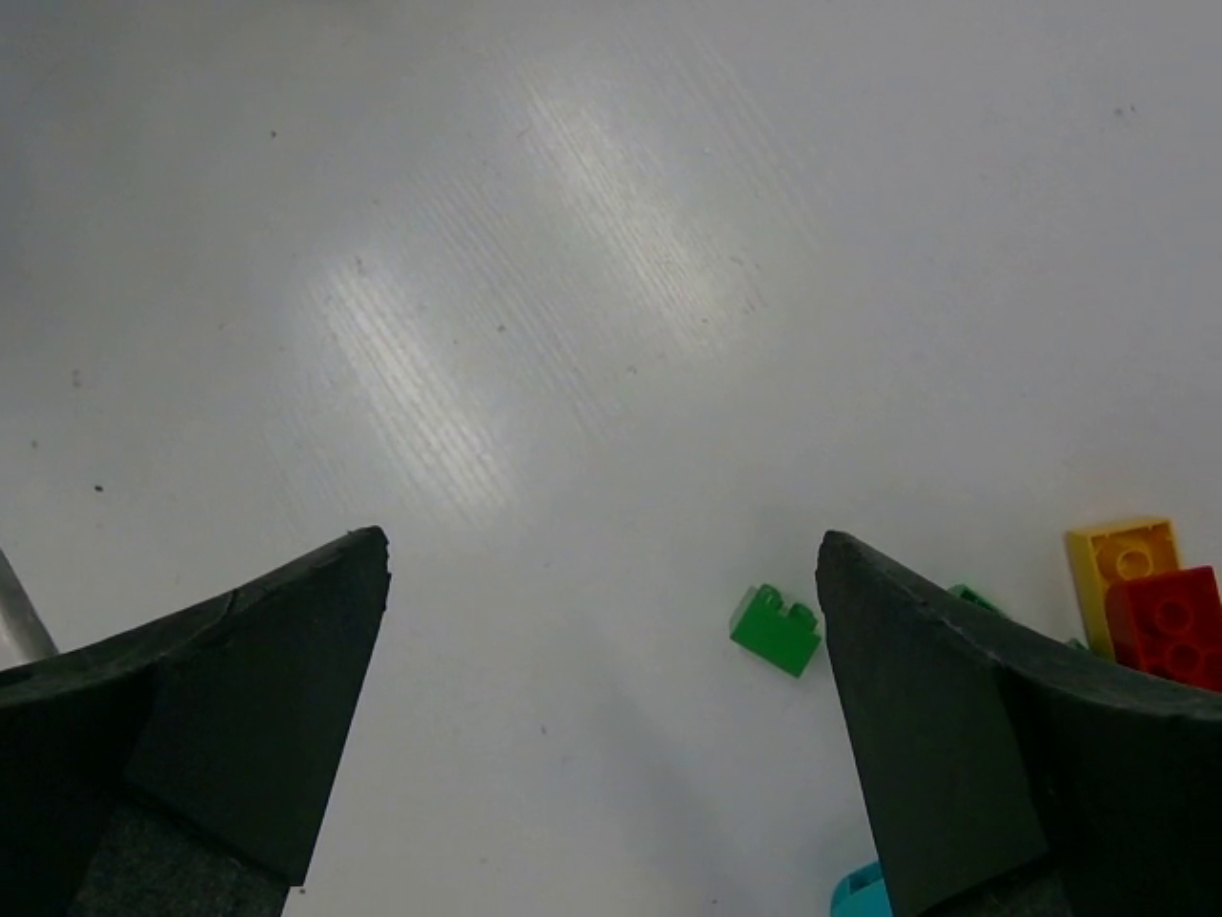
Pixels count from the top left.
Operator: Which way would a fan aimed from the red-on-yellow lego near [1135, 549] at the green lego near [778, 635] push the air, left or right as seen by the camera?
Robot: left
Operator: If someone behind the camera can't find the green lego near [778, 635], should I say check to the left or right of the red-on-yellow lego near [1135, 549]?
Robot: left
